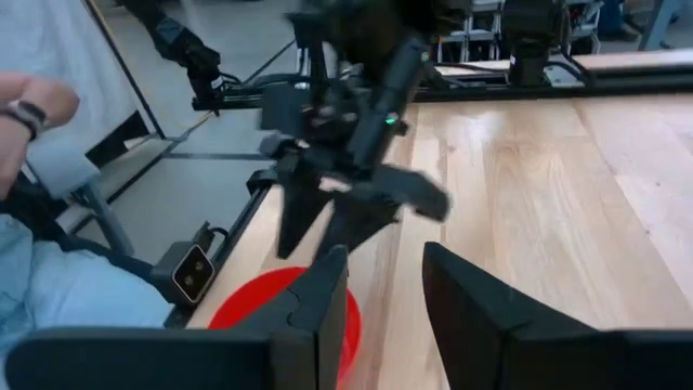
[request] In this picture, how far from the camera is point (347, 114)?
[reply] The depth is 24.2 cm.
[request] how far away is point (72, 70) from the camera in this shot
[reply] It's about 203.7 cm away.
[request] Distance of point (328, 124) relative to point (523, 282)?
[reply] 22.4 cm or so.
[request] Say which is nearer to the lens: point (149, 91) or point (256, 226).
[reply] Point (256, 226) is closer to the camera.
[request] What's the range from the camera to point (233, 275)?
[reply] Depth: 36.5 cm.
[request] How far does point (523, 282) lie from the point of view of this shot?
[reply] 31.0 cm or so.
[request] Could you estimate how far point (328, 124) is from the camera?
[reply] It's 23.4 cm away.
